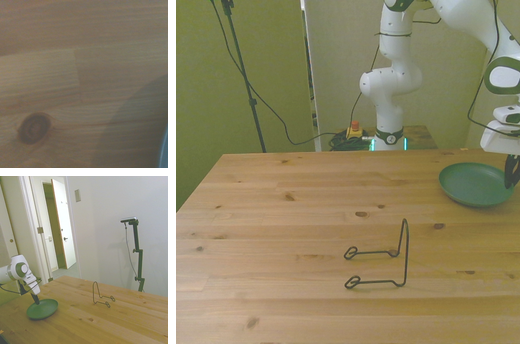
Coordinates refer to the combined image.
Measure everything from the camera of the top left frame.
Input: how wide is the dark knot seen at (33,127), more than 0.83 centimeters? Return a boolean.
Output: true
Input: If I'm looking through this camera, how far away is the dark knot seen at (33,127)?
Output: 163 millimeters
